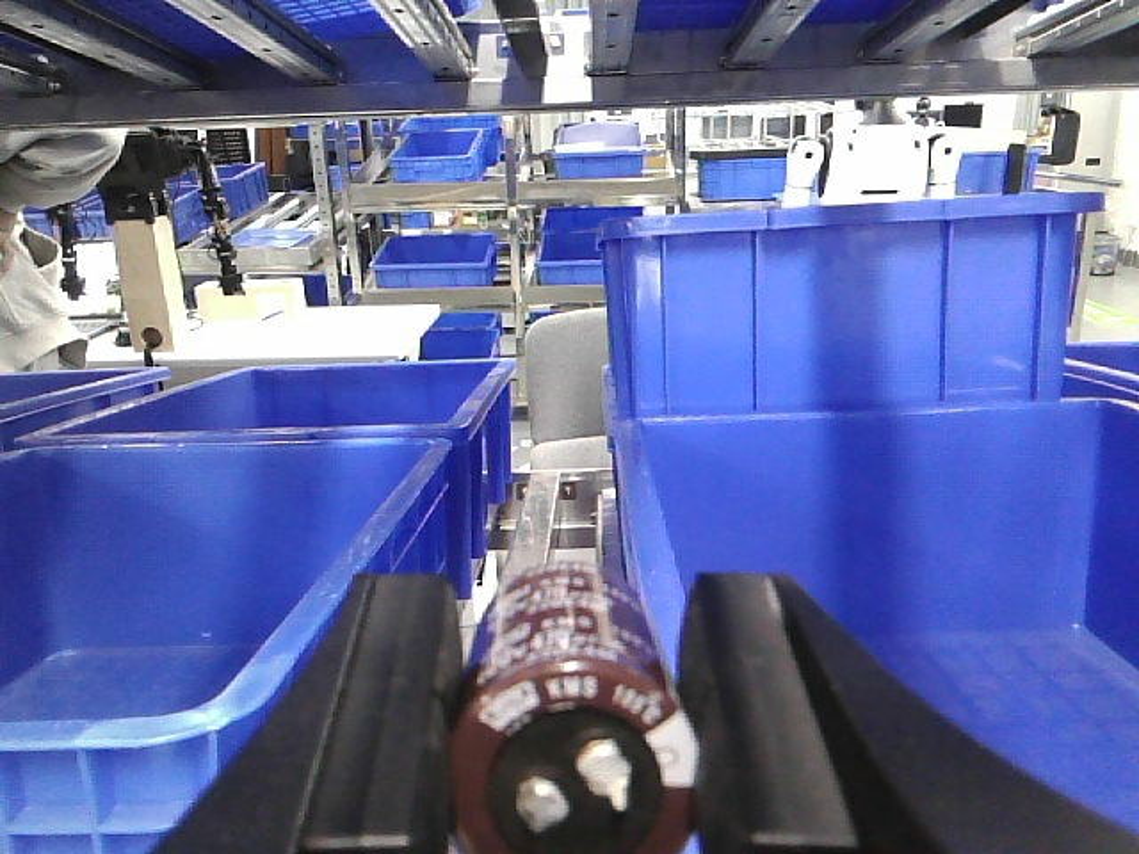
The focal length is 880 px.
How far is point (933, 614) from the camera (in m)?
0.619
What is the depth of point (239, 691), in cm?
27.2
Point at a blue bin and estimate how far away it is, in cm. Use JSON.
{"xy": [175, 579], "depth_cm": 65.6}
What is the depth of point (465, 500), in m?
0.664
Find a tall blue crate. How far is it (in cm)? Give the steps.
Position in the image: (908, 303)
Edge pixels: (609, 316), (1067, 295)
Span in the image = √((1067 − 609)² + (316 − 295)²) = 458 px
True span ≈ 31.8 cm
Depth = focal length × true span / span in the image = 880 × 31.8 / 458 = 61.1 cm
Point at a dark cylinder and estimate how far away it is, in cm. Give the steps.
Position in the image: (572, 742)
Edge pixels: (461, 708), (680, 708)
Span in the image = 680 − 461 = 219 px
True span ≈ 2.5 cm
Depth = focal length × true span / span in the image = 880 × 2.5 / 219 = 10.0 cm
